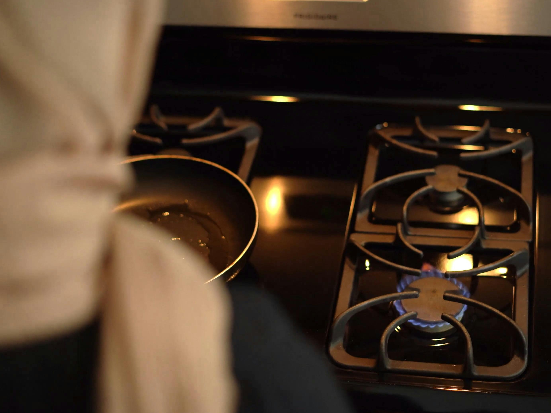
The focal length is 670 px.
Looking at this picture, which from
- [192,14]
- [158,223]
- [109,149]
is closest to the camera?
[109,149]

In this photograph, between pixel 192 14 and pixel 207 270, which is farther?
pixel 192 14

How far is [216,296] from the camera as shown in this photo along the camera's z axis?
0.26 m

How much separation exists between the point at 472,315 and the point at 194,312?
1.28 ft

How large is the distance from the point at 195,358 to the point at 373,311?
376 mm

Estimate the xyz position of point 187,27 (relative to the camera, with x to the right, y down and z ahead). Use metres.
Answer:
(-0.11, -0.22, 0.84)

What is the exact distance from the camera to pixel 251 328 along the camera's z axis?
319mm

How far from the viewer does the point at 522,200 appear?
0.65 meters

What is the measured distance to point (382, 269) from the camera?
0.63 metres

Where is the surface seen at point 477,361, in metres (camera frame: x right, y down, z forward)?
(0.16, 0.12, 0.53)

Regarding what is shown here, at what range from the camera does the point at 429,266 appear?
2.01 feet

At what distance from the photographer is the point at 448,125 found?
796 millimetres

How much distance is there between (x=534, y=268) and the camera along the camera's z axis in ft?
1.97

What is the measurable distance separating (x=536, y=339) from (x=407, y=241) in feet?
0.50

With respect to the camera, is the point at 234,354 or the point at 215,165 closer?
the point at 234,354

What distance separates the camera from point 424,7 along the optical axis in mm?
760

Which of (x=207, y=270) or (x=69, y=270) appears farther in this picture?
(x=207, y=270)

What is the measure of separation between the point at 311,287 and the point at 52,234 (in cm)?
42

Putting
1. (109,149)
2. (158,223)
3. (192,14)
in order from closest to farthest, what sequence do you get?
(109,149) → (158,223) → (192,14)

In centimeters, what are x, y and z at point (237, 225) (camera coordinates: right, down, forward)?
(-4, 2, 67)

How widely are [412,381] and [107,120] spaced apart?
15.0 inches

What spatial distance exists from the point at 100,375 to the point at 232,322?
0.34ft

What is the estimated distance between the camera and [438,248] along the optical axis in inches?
25.0
